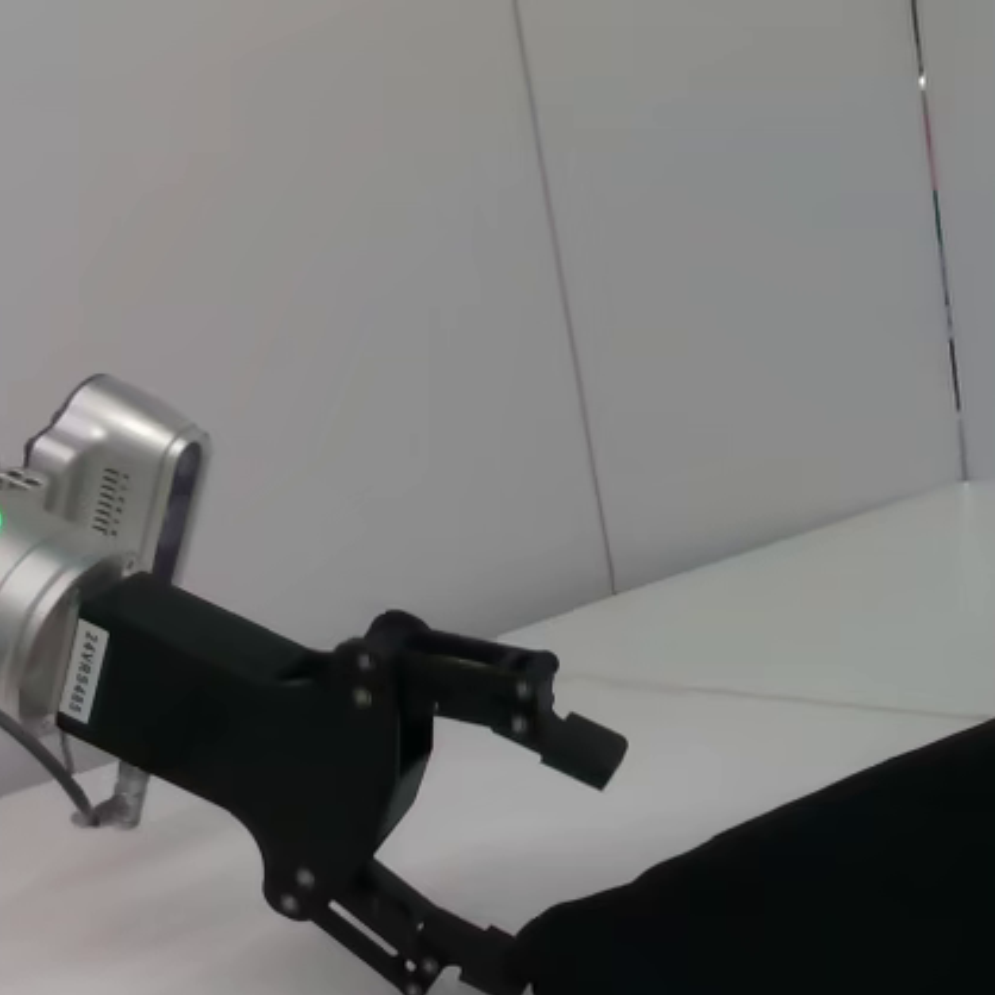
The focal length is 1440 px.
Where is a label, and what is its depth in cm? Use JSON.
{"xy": [82, 679], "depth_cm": 39.0}
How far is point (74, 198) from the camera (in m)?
0.819
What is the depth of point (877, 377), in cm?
124.4
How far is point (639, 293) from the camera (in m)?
1.077
